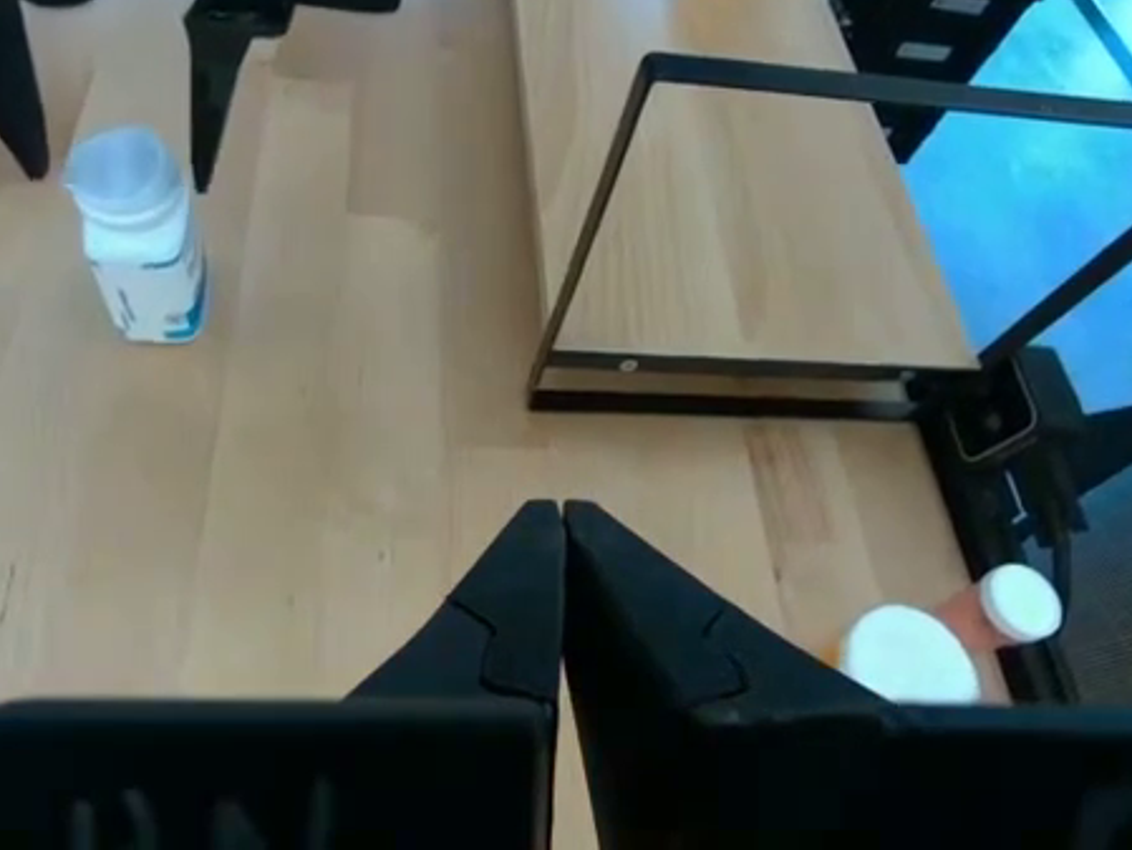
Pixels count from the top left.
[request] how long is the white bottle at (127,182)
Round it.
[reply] Approximately 9cm
